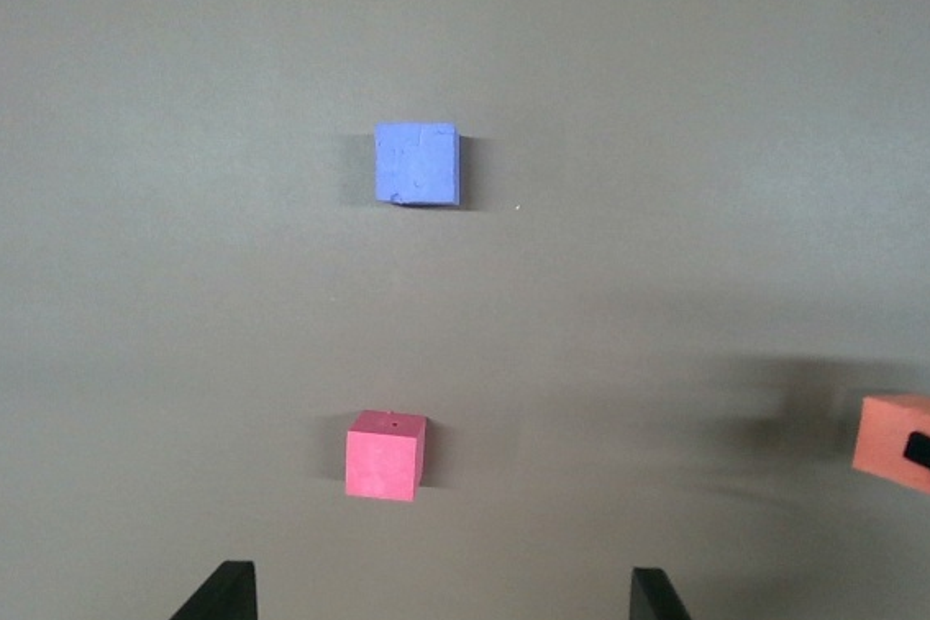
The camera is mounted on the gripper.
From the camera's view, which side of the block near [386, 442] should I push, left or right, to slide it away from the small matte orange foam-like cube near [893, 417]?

right

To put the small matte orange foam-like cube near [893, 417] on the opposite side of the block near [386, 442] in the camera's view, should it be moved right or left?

left

